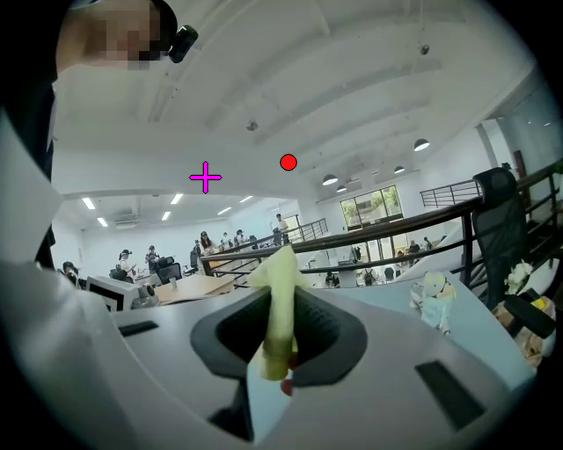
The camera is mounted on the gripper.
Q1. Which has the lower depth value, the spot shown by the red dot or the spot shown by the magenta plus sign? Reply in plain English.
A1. Should be the spot shown by the magenta plus sign.

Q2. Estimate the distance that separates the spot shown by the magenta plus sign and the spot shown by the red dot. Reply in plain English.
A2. The distance is about 338 cm.

